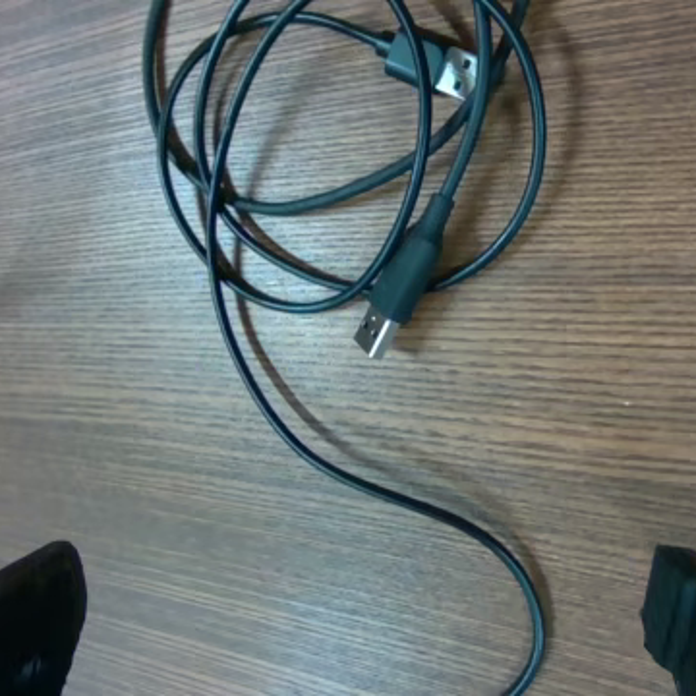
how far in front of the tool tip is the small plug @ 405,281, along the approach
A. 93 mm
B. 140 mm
A
